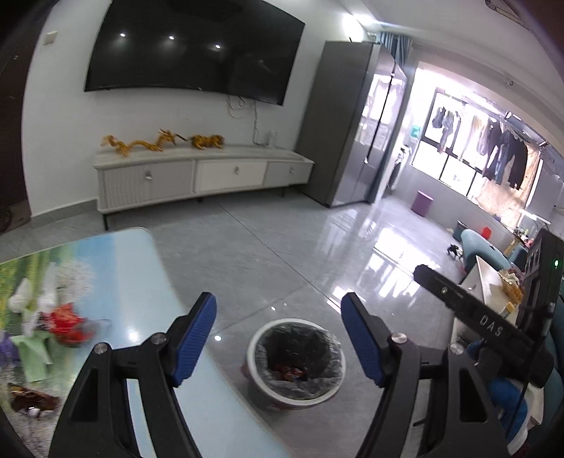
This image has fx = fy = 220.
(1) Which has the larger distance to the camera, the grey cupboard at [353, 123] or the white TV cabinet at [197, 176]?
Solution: The grey cupboard, by depth.
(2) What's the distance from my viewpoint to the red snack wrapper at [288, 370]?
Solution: 56 cm.
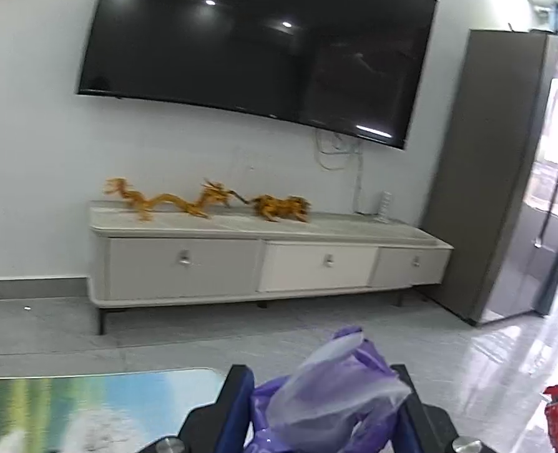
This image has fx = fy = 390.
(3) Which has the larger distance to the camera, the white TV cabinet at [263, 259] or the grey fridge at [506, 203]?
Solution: The grey fridge, by depth.
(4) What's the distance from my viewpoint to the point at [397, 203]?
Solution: 215 cm.
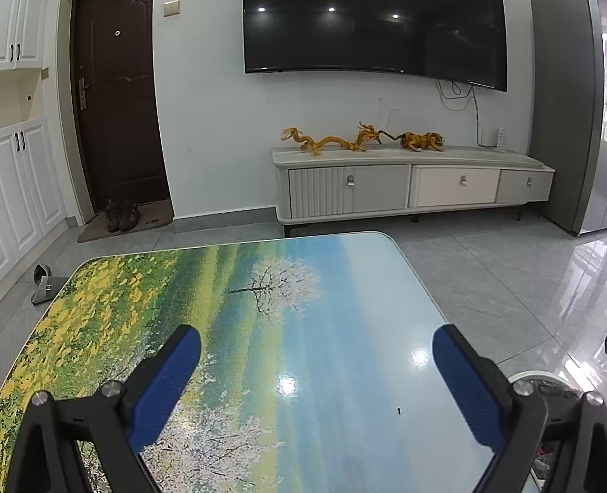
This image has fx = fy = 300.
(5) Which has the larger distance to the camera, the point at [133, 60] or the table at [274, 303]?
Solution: The point at [133, 60], by depth.
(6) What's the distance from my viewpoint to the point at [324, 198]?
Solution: 131 cm.
